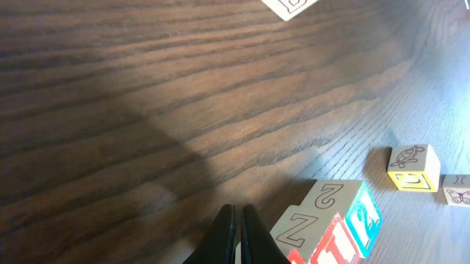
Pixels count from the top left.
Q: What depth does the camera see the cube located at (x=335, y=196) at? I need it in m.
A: About 0.130 meters.
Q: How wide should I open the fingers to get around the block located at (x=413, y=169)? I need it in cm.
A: About 4.3 centimeters, judging by the image.
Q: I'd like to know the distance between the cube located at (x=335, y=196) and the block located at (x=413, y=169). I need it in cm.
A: About 11.5 centimeters apart.
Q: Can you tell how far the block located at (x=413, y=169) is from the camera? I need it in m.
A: 0.197 meters or so.
